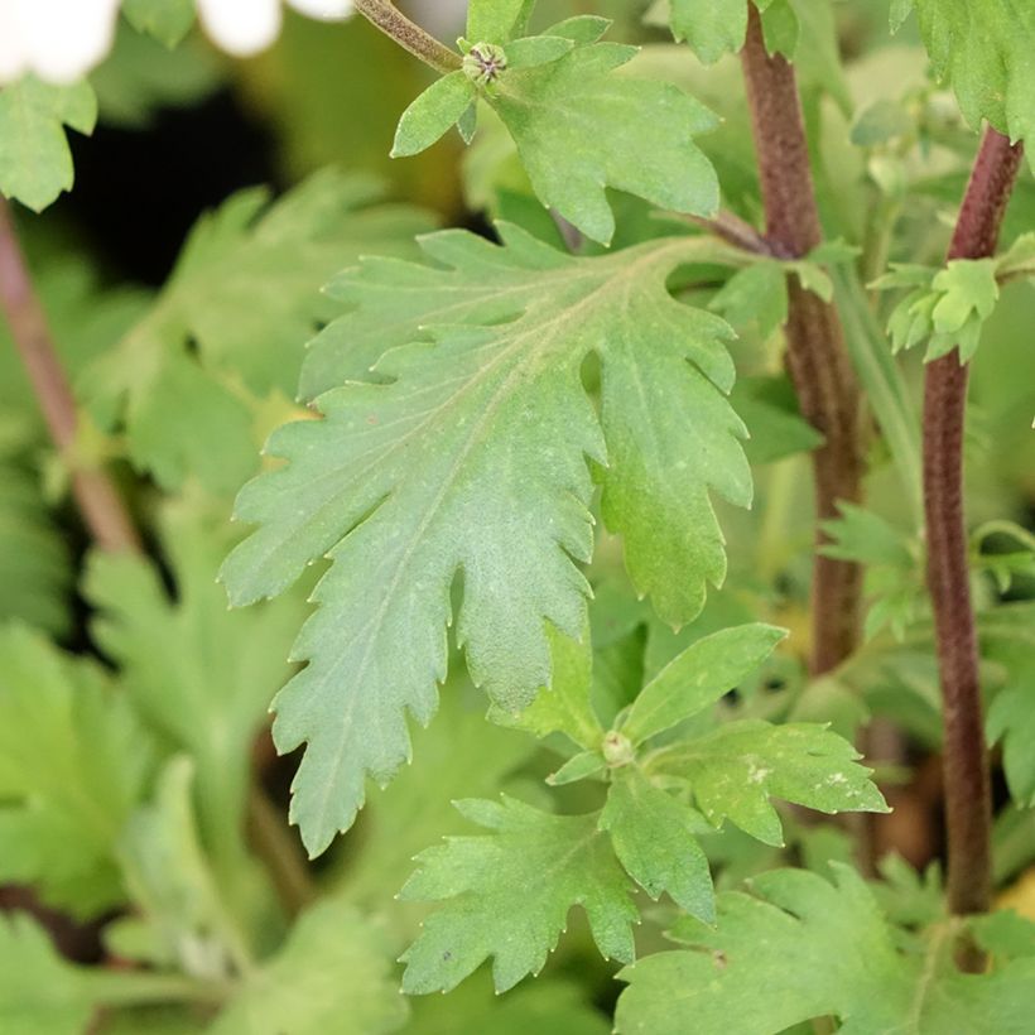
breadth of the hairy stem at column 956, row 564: 0.3 centimetres
